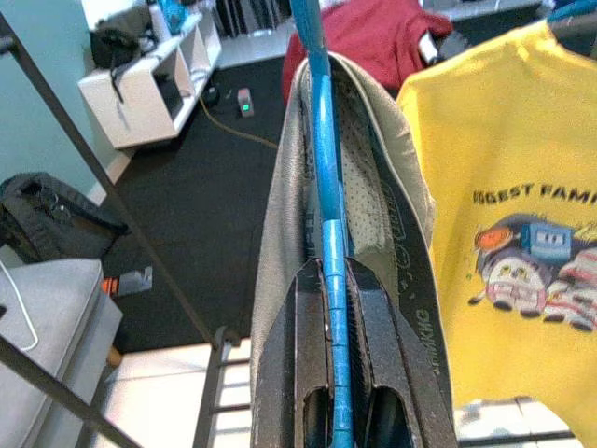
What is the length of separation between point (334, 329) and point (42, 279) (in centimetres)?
103.7

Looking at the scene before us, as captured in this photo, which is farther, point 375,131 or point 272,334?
point 375,131

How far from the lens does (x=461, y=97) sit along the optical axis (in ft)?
1.001

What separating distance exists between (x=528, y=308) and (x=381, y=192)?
33.8 cm

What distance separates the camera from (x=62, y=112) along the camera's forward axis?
21.27 inches

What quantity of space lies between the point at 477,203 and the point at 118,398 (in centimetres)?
107.3

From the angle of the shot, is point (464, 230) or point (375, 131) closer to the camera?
point (375, 131)

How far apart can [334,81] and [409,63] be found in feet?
4.074

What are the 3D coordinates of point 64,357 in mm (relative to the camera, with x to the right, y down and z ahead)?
(-474, 279, 765)

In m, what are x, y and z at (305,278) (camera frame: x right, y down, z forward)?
(0.002, 0.015, 0.094)

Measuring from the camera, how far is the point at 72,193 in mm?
1374

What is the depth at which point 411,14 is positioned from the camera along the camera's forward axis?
52.42 inches

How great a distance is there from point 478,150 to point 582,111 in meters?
0.076

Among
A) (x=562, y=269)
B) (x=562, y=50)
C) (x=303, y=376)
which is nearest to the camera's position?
(x=303, y=376)

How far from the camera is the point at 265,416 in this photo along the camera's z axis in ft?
0.215

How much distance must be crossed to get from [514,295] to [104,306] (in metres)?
0.941

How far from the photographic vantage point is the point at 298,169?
0.425 ft

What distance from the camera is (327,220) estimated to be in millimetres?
108

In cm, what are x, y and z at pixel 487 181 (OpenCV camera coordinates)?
(17.1, -3.5, 33.3)

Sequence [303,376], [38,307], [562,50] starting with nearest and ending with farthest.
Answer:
[303,376] → [562,50] → [38,307]

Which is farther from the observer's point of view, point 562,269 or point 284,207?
point 562,269

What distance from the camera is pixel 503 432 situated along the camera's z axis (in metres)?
0.777

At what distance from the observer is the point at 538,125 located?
0.943 feet
